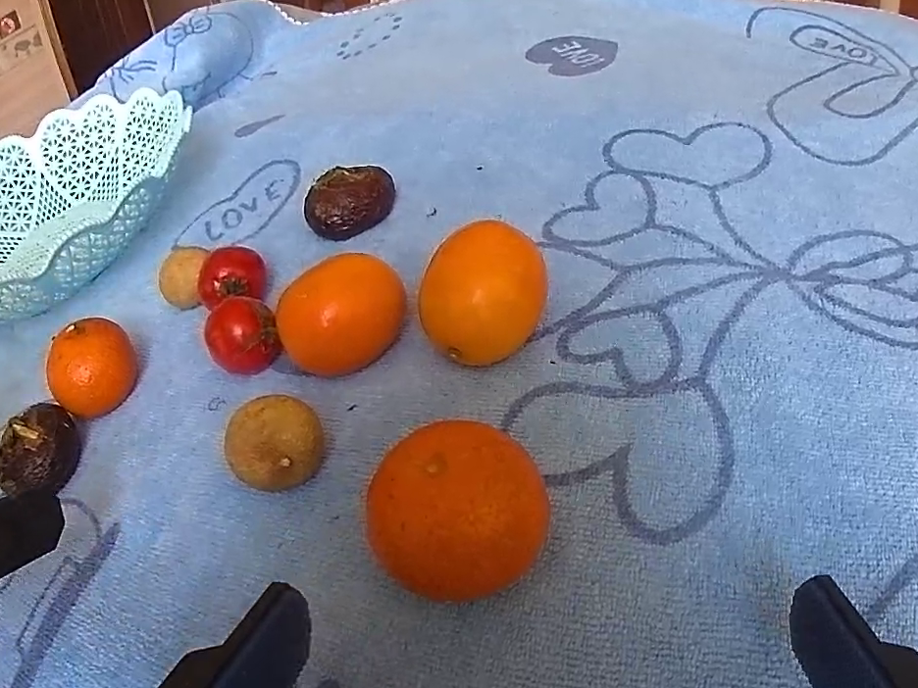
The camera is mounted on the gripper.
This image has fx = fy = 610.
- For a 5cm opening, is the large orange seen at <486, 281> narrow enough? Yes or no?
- Yes.
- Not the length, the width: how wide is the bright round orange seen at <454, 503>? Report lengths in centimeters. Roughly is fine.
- 4cm.
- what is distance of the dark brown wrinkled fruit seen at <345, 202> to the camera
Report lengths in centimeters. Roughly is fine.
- 23cm.
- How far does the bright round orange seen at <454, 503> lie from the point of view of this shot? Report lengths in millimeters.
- 117mm.
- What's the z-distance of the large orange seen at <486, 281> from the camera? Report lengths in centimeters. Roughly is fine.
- 16cm.
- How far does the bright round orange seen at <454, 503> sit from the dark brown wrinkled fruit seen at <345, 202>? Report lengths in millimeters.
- 166mm.
